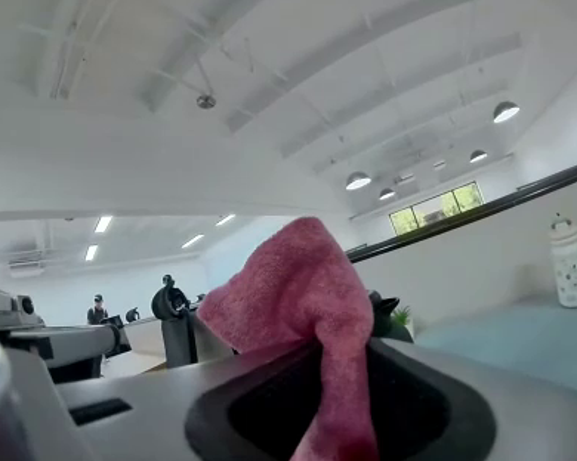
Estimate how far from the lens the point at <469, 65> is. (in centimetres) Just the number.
258.3
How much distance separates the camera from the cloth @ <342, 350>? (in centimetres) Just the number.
8.8
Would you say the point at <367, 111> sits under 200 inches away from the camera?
yes
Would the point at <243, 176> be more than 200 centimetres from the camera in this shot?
yes
